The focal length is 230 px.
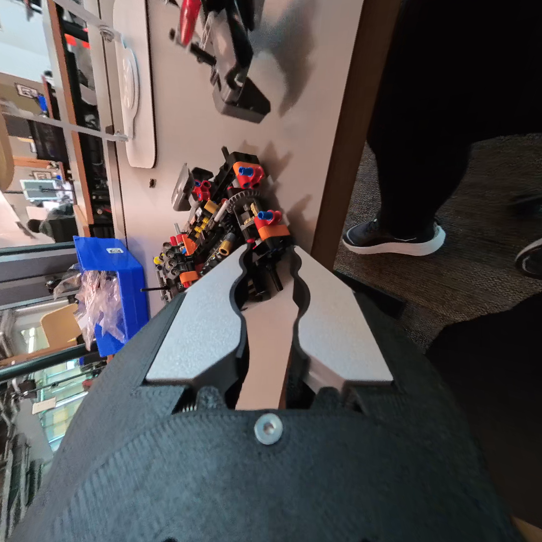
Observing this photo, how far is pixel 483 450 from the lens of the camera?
178 millimetres

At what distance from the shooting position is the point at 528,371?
16.3 centimetres

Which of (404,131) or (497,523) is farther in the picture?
(404,131)

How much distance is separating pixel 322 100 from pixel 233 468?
0.521 feet

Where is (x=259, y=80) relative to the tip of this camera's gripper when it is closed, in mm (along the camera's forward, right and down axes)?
(6, -8, -117)

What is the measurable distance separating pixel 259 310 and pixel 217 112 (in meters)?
0.179

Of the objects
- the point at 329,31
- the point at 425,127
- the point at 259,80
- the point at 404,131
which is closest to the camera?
the point at 329,31

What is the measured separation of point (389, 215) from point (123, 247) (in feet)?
2.270

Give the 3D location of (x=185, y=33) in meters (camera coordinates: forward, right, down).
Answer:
(0.108, -0.040, -0.113)

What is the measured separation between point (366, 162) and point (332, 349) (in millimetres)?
947

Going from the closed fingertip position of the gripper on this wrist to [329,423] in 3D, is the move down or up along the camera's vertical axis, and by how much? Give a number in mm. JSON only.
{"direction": "down", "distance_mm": 49}

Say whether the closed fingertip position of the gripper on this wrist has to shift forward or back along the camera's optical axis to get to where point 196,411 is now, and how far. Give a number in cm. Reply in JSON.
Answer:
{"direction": "back", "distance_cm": 9.9}

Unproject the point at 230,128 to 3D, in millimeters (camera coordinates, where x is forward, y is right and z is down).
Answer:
(190, -34, -119)

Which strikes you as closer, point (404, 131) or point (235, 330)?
point (235, 330)

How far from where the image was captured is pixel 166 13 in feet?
0.782

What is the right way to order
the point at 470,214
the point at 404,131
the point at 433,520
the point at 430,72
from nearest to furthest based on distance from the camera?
the point at 433,520, the point at 430,72, the point at 404,131, the point at 470,214

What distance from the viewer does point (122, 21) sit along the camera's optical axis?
0.331 m

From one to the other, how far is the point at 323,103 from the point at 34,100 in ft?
21.761

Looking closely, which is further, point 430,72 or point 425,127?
point 425,127

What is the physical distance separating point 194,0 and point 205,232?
12.5cm

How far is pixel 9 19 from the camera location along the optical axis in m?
4.276

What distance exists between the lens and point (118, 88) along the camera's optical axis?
420mm

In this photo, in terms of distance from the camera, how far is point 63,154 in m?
2.782

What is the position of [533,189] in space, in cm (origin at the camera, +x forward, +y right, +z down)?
(56.4, 65.1, -20.1)

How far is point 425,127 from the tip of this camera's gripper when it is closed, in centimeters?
28.6

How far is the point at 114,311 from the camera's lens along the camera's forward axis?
0.534 meters

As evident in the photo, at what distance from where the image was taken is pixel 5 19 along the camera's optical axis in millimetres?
4286
